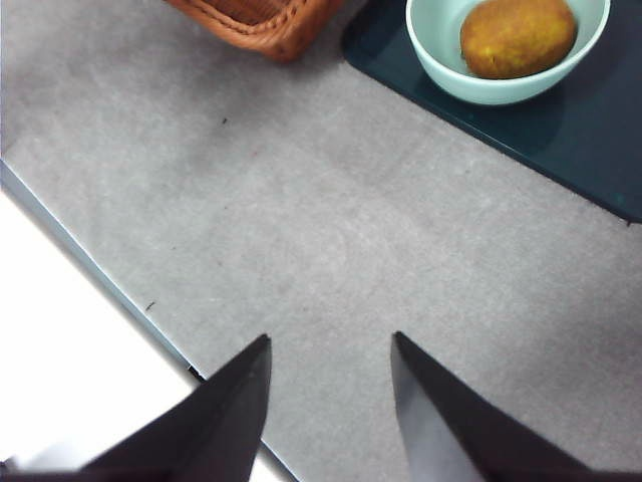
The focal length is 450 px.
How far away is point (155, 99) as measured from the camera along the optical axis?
39.4 centimetres

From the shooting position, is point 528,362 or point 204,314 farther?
point 204,314

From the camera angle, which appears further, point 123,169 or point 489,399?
point 123,169

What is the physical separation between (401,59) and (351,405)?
0.26 m

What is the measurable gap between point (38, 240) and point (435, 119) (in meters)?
0.33

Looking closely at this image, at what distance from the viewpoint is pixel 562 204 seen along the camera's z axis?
295 mm

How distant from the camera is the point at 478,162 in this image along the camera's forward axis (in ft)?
1.04

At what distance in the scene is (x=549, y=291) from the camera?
0.921 feet

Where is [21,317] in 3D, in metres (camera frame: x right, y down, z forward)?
(-0.241, 0.061, 0.355)

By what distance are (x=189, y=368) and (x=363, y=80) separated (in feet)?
0.82

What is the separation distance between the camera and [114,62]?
0.42 m

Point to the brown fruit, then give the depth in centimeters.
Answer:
(519,37), 28.3 centimeters

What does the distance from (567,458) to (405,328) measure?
0.23 m

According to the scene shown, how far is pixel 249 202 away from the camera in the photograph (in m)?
0.34

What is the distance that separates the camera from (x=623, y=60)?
31.3cm

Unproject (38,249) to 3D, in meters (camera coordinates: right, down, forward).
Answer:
(-0.239, 0.008, 0.374)

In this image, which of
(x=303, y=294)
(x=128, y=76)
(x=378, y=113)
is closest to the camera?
(x=303, y=294)

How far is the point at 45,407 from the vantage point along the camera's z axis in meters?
0.33
